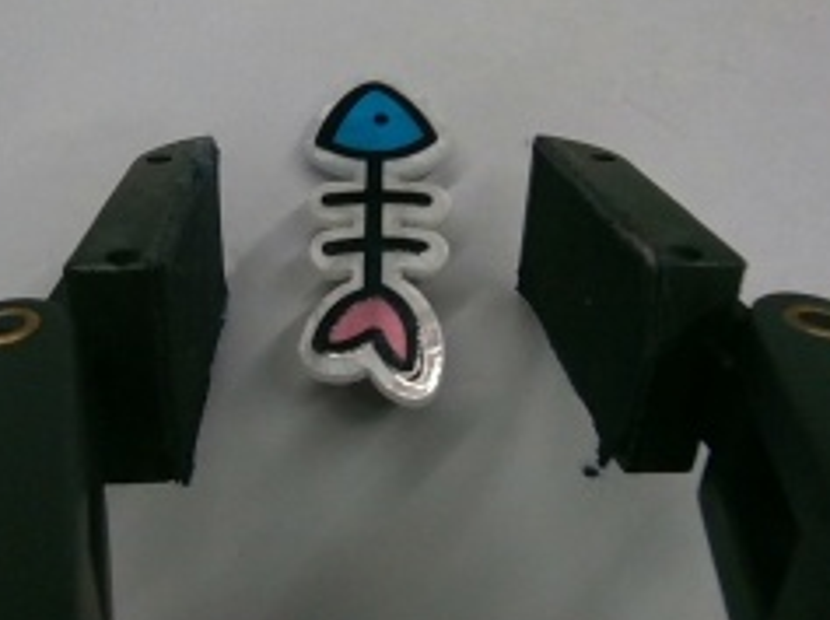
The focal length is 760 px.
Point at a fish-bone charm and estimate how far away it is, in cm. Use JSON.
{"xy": [376, 338], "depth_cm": 9.9}
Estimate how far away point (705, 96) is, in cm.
12.8
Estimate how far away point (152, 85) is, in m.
0.12
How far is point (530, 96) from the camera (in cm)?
12.7
